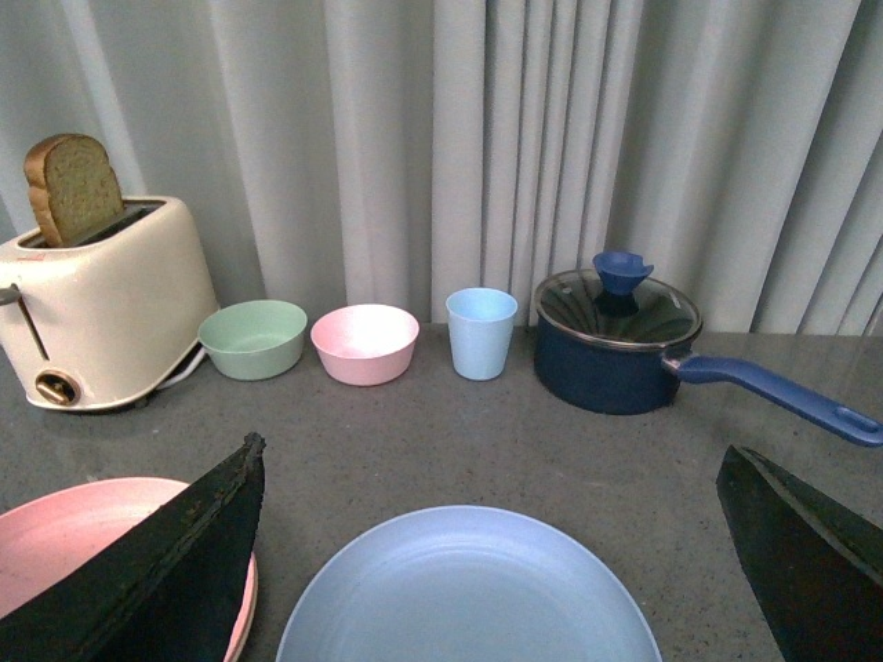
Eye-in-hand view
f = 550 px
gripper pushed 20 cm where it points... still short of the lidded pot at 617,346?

yep

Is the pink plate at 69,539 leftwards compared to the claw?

yep

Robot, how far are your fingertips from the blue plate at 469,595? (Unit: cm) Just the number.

31.4

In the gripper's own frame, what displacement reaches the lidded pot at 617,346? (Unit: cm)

15.1 right, 18.8 down, 35.4 forward

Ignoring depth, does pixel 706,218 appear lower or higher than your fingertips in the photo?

higher

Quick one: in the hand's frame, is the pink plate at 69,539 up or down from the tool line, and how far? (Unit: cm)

25.6 down

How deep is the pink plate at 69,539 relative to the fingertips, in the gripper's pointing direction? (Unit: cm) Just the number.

19.2

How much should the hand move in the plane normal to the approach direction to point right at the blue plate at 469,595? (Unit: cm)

1.0 right, 27.0 down

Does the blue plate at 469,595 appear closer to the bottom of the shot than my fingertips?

yep

